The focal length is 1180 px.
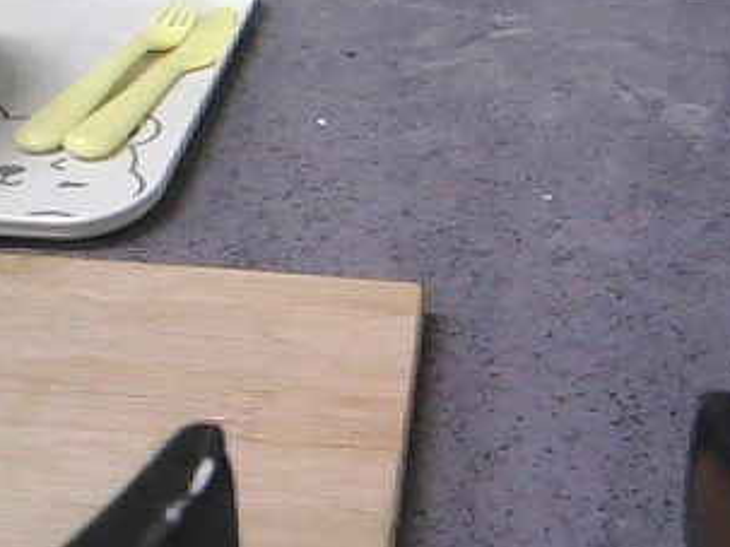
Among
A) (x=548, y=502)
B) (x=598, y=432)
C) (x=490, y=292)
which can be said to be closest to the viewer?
(x=548, y=502)

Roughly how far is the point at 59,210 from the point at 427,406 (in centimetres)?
18.3

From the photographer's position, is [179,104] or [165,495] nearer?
[165,495]

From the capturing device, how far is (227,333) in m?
0.401

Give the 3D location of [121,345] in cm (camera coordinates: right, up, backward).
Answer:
(-7.9, -2.3, -39.6)

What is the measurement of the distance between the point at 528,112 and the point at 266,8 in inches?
7.16

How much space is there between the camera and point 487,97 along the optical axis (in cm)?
58.1

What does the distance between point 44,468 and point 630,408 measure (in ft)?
0.605

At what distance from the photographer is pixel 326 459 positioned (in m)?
0.354

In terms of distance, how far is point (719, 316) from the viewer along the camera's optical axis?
0.436 meters

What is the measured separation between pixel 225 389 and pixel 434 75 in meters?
0.272

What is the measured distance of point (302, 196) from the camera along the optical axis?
1.653ft

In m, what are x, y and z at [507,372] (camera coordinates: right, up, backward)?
(0.049, -0.034, -0.411)

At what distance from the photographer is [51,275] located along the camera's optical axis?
42.7 centimetres

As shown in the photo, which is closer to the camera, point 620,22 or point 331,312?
point 331,312

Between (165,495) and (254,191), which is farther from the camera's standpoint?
(254,191)

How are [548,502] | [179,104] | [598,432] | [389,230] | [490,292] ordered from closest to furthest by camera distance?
[548,502] → [598,432] → [490,292] → [389,230] → [179,104]

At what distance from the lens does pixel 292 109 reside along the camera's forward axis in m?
0.566

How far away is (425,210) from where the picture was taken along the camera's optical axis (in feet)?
1.621

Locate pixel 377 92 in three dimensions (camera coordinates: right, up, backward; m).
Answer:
(0.006, 0.089, -0.582)

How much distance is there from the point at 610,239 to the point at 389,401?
5.86 inches

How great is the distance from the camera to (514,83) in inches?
23.39

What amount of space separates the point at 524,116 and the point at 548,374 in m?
0.191
